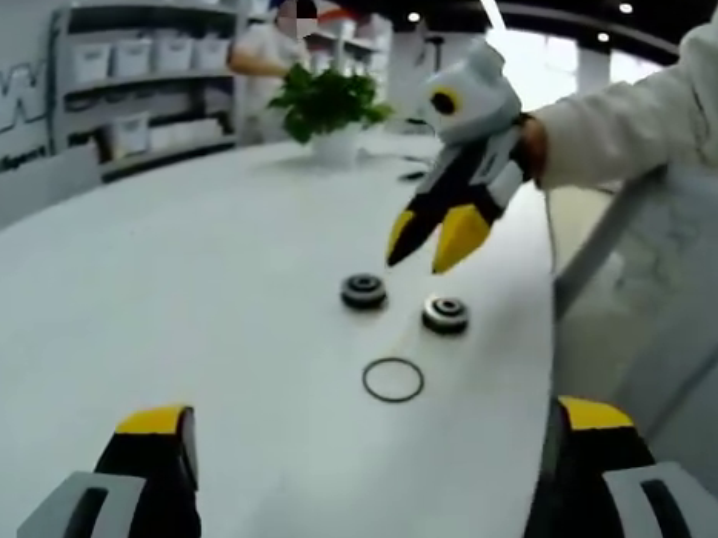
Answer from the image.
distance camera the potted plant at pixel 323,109 814 millimetres.
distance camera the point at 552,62 3773 millimetres.
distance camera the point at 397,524 131 millimetres.
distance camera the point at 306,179 761 millimetres.
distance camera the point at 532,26 3624 millimetres.
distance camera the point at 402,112 5008 millimetres.
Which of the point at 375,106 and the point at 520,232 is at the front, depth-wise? The point at 520,232.
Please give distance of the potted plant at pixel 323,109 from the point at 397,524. 895 millimetres.
